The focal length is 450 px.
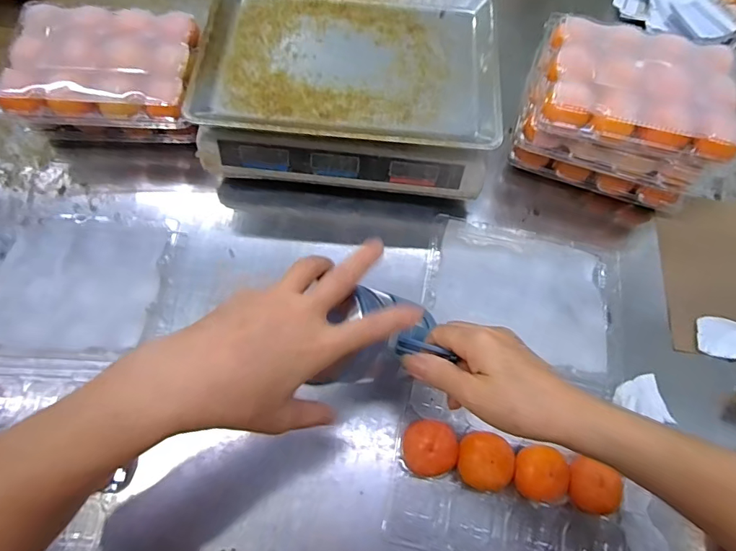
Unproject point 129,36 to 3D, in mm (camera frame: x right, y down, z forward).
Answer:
(-280, -280, 531)

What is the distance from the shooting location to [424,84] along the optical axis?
52.6cm

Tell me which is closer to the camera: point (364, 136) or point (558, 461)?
point (558, 461)

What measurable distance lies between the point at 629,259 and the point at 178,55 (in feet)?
1.918

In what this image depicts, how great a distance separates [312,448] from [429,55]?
1.529 feet

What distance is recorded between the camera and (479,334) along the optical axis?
0.307m

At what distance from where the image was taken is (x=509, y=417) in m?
0.277

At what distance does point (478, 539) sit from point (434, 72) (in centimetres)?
50.0

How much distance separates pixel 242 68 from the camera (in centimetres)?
51.9

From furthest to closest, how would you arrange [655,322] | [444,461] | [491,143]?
[655,322]
[491,143]
[444,461]

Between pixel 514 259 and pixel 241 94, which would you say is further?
pixel 514 259

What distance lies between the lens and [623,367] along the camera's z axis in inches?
19.02

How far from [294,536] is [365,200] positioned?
0.381m

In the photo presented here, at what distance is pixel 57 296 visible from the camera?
0.512 metres

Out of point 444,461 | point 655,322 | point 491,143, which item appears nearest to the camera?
point 444,461

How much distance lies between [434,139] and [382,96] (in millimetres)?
93

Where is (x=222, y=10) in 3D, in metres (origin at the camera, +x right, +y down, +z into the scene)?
(-0.171, -0.313, 0.534)

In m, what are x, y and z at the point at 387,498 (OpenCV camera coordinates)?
(0.019, 0.216, 0.438)

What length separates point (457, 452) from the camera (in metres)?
0.424

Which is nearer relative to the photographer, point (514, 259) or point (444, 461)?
point (444, 461)

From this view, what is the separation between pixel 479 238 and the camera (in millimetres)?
555

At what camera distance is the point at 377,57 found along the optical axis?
1.765 feet

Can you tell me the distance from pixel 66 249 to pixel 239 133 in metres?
0.247
